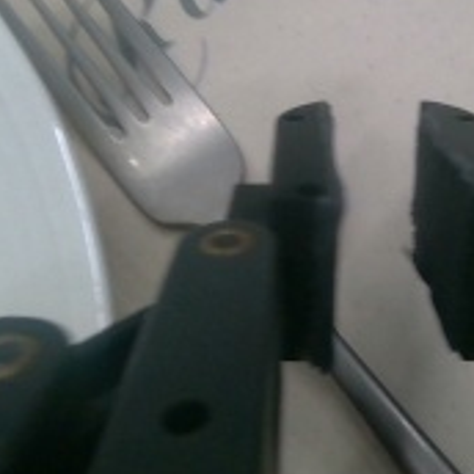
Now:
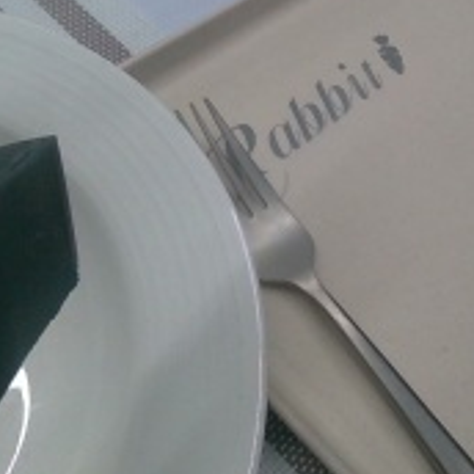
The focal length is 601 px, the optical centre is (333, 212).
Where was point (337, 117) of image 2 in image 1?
out of view
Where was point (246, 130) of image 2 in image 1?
out of view
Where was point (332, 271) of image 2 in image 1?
hidden
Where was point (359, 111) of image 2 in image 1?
out of view
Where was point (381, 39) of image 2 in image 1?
out of view
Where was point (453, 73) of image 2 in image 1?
out of view
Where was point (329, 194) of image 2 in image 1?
[271, 74]
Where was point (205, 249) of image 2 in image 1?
[16, 210]
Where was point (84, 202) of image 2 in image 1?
out of view
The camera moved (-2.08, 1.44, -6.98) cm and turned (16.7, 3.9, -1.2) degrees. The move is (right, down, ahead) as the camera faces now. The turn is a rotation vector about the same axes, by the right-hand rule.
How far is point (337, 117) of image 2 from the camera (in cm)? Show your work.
Match in image 1: out of view, so can't triangulate
Depth ≈ 21.7 cm
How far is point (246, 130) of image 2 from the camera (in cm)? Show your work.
Match in image 1: out of view, so can't triangulate
Depth ≈ 20.8 cm
